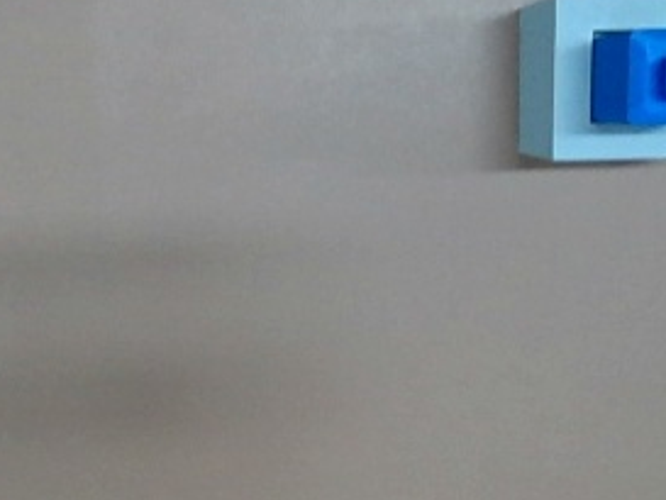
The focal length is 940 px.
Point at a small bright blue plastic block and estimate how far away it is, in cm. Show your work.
Position in the image: (657, 76)
Edge pixels: (657, 30), (657, 123)
Size in pixels = 123 - 30 = 93 px
Actual size: about 4.5 cm
Distance from the camera = focal length * actual size / size in pixels = 940 * 4.5 / 93 = 45.5 cm
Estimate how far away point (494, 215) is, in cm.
60.2
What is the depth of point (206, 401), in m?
0.626
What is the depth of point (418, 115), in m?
0.594
